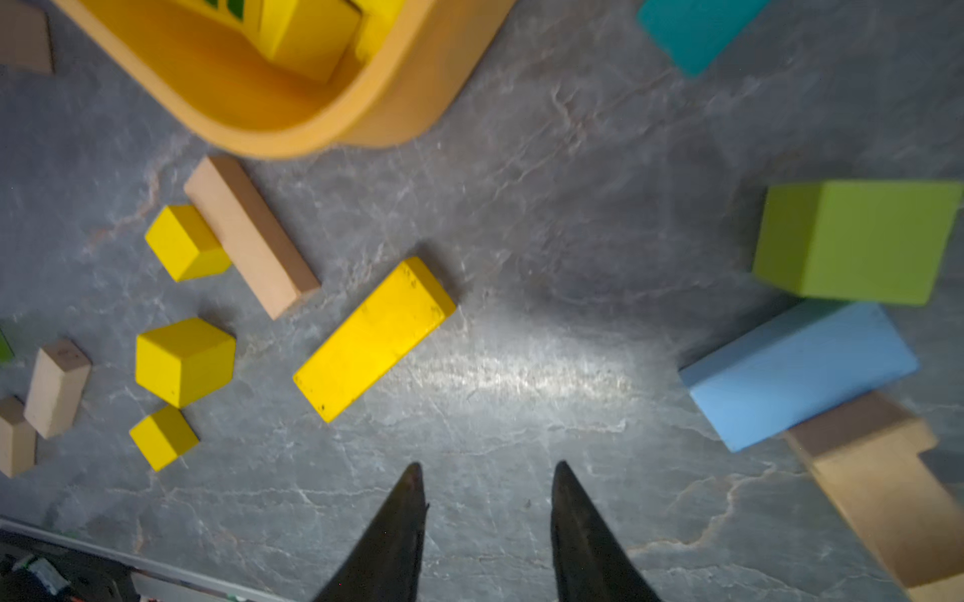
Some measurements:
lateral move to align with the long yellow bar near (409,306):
Left: 3.3 centimeters
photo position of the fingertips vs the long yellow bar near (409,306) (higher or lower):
Lower
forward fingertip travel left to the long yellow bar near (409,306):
6.6 centimeters
